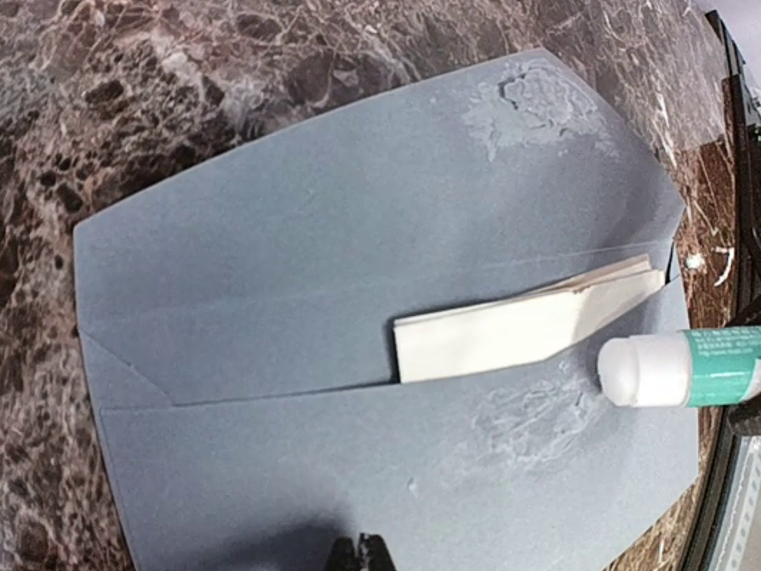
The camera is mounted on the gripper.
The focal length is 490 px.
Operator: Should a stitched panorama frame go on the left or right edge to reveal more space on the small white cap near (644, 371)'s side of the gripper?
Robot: Right
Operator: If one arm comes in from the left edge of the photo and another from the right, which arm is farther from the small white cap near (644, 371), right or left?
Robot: Left
